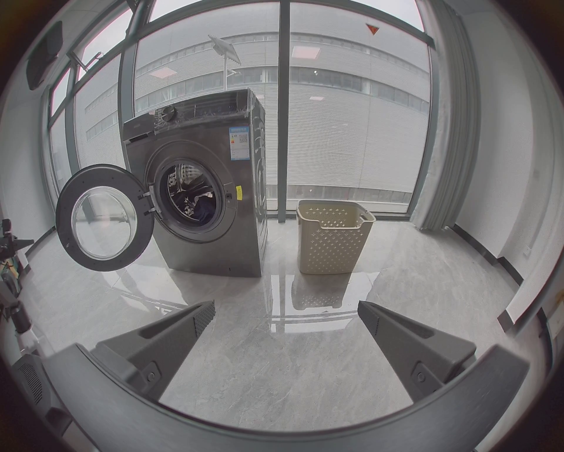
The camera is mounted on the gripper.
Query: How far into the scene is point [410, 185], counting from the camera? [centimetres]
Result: 128.4 cm.
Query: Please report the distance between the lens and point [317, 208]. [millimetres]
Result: 875 mm.
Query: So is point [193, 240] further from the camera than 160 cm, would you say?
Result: No.
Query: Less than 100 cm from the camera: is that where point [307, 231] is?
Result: Yes.
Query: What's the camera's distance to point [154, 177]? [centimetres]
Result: 51.3 cm.
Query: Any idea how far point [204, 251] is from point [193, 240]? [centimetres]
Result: 7.7 cm.
